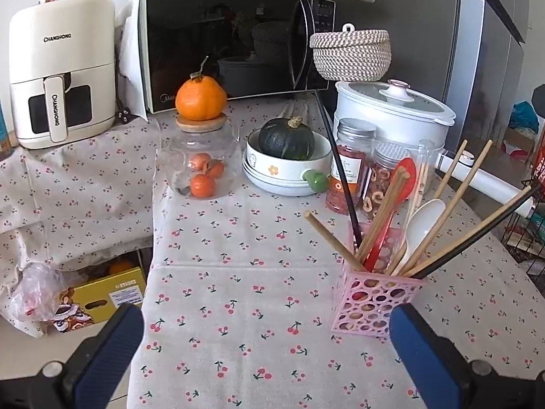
**Rotate the picture 90 degrees anticlockwise: which edge, bottom or top, is the pink perforated utensil holder at (x=375, y=307) now closer to?**
top

**If you stood behind the lens, would the fruit jar be on your right compared to the white cooker?**
no

**Want the air fryer farther from the image centre? Push it from which side, right or left?**
right

**Swiping on a touchscreen showing this image from the air fryer straight over to the squash, would the swipe go right or left?**
right

**In a horizontally flipped copy of this photo, which side of the white cooker would the fruit jar be on: right or left?**
right

